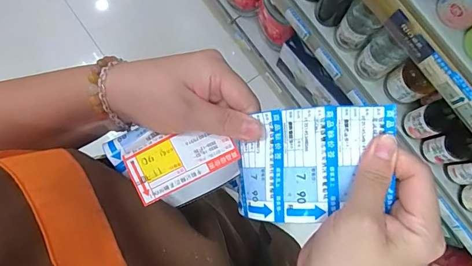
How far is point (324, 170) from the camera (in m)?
0.270
